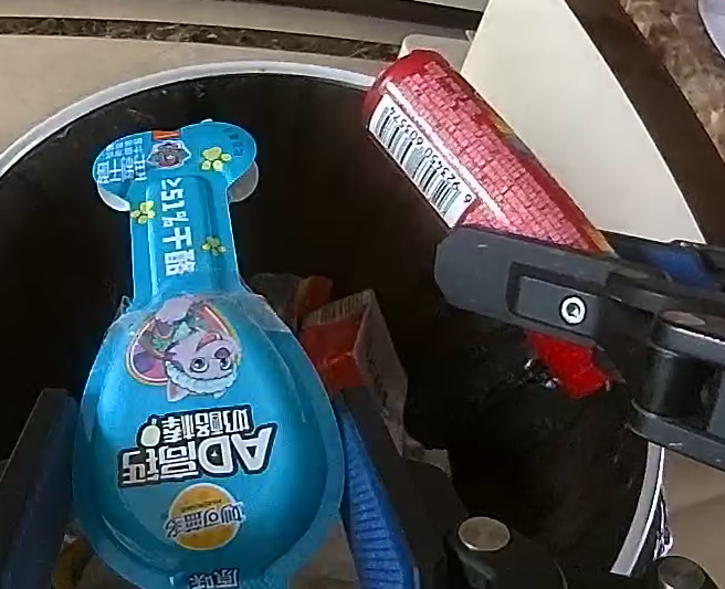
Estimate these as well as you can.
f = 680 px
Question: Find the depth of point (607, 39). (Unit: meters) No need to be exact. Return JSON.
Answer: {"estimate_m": 0.48}

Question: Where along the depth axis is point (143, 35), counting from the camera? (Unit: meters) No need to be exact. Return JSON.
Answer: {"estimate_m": 0.93}

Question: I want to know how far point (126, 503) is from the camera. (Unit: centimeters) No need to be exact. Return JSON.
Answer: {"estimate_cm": 9}

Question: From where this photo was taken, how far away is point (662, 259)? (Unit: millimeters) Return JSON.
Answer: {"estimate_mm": 155}

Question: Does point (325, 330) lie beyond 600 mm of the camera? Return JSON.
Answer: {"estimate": false}

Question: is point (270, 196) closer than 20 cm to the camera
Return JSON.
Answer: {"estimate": false}

